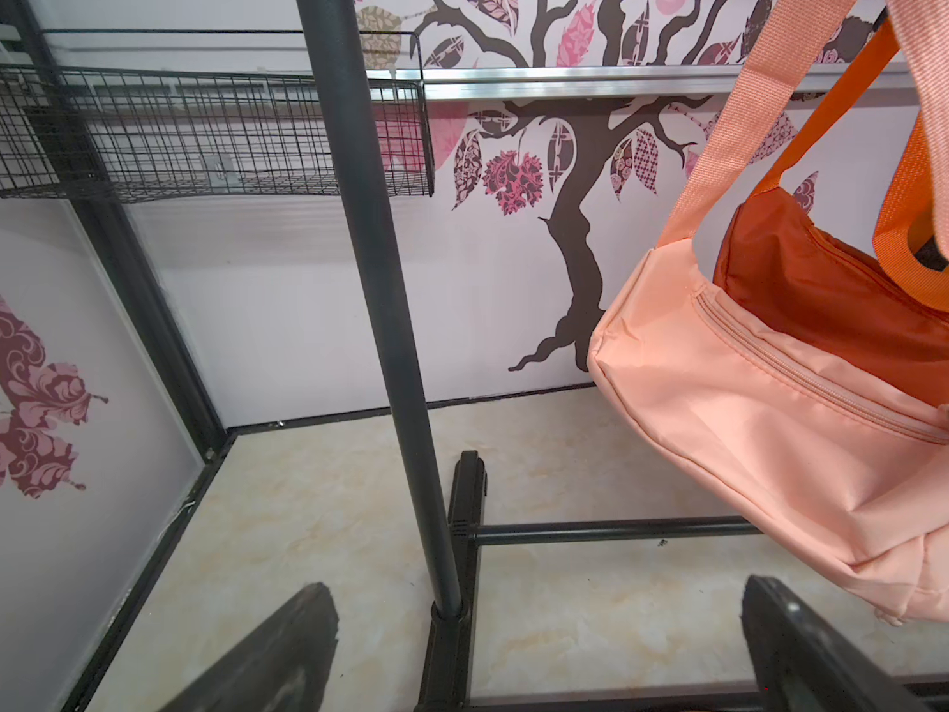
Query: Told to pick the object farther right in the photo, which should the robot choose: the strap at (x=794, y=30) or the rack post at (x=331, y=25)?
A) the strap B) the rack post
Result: A) the strap
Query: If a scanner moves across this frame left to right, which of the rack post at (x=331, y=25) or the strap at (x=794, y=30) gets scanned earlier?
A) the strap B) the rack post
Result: B) the rack post
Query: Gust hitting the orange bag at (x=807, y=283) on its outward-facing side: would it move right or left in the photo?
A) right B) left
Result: B) left
